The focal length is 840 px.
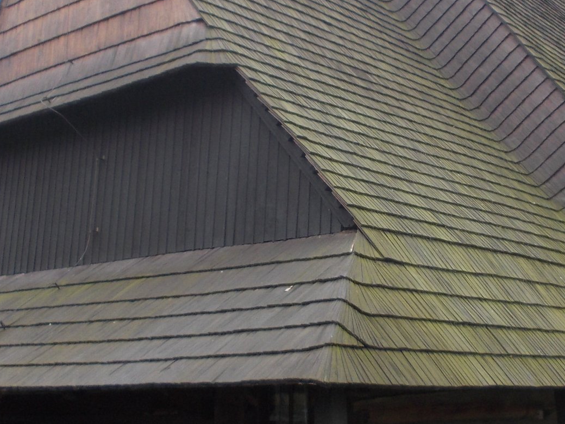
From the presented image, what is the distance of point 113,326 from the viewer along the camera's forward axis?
6922mm

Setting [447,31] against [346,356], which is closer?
[346,356]

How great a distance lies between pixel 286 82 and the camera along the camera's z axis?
7797 mm

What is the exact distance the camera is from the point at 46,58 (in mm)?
9909

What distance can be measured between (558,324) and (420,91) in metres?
3.93

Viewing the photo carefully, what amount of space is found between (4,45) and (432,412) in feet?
22.5

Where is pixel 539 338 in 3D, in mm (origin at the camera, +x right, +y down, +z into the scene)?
(2124, 1051, 6846)

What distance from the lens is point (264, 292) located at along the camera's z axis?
20.1 feet

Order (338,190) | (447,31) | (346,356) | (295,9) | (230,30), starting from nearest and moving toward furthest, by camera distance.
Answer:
1. (346,356)
2. (338,190)
3. (230,30)
4. (295,9)
5. (447,31)

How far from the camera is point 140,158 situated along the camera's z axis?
8587mm

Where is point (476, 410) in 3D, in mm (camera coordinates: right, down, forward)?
(1817, 1854, 7786)

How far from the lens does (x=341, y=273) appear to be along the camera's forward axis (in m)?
5.81

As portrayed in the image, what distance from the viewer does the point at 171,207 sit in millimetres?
8058

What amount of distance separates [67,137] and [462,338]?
5.37 meters

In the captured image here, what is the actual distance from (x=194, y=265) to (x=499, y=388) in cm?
278

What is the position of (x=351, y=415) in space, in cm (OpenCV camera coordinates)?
(54, 158, 655)

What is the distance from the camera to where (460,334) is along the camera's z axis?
20.2 ft

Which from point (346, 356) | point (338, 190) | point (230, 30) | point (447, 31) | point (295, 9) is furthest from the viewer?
point (447, 31)

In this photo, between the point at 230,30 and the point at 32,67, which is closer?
the point at 230,30

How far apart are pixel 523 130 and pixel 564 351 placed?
14.1 feet

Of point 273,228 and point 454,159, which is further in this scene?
point 454,159

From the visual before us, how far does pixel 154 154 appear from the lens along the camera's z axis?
8.45m

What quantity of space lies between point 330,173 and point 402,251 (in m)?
0.86
